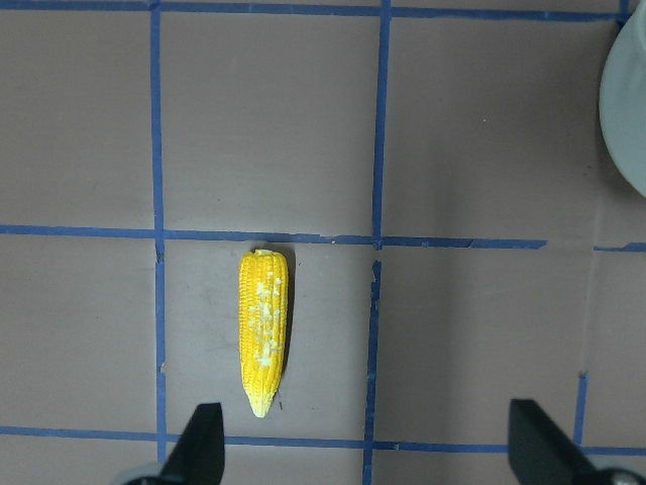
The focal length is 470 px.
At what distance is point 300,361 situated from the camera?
20.97 inches

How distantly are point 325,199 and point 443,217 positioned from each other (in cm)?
13.0

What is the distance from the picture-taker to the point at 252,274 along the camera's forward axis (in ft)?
1.56

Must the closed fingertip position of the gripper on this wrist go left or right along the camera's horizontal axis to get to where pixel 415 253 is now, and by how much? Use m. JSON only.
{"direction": "right", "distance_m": 0.086}

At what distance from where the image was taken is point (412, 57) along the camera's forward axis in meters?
0.49

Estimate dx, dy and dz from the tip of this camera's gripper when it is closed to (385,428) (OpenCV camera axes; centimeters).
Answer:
(5.6, 15.5, 38.0)

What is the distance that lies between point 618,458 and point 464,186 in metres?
0.37

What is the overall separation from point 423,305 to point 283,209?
188 mm

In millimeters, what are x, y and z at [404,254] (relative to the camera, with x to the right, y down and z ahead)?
(86, 11, 514)

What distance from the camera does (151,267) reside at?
52.0 centimetres

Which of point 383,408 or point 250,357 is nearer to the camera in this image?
point 250,357

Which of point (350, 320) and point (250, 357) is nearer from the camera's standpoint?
point (250, 357)

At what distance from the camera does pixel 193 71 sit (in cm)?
49.2

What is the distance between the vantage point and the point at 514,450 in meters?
0.14

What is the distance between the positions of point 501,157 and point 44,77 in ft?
1.61

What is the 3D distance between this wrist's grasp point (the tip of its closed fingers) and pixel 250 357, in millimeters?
344

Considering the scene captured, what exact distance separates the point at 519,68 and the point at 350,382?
1.263 feet

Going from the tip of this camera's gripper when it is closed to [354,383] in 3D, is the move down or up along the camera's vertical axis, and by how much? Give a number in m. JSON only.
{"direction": "down", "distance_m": 0.101}

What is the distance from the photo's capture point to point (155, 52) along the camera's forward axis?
49.0cm

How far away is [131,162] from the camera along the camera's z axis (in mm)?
505

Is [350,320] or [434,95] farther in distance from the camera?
[350,320]

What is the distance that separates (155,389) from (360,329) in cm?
24.6

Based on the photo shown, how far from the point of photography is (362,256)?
1.691 feet

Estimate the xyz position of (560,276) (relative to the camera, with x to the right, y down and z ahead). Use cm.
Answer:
(25.8, 3.5, 51.5)

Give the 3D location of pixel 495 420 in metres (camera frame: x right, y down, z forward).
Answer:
(0.194, 0.202, 0.537)
